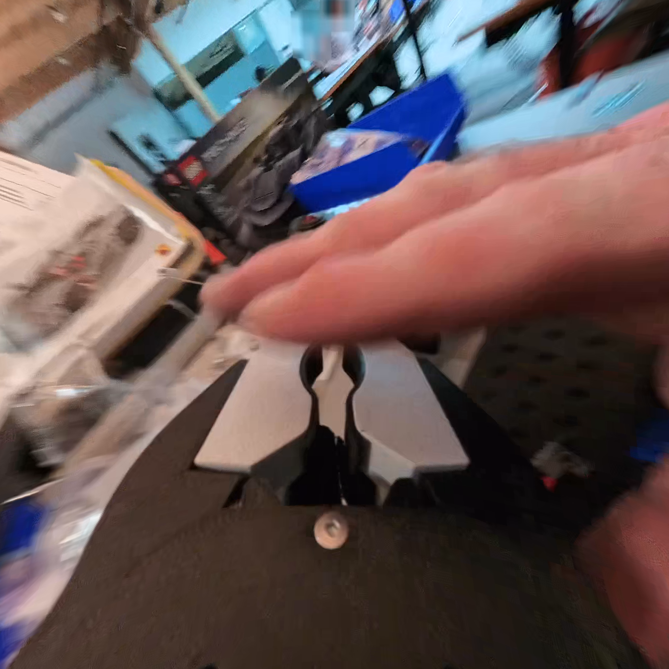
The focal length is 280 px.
> Along the viewing direction, how far away is pixel (417, 380)?
(a) 0.011 m
(b) 0.022 m
(c) 0.086 m
(d) 0.043 m
c
> Along the viewing direction, how far away is pixel (336, 194)?
(a) 0.553 m
(b) 0.328 m
a
> Along the viewing direction, how far away is pixel (136, 23)?
(a) 17.990 m
(b) 9.014 m
(c) 4.517 m
(d) 2.263 m
c
> Along the viewing direction, how far away is pixel (65, 527)?
(a) 0.350 m
(b) 0.165 m
(c) 0.078 m
a
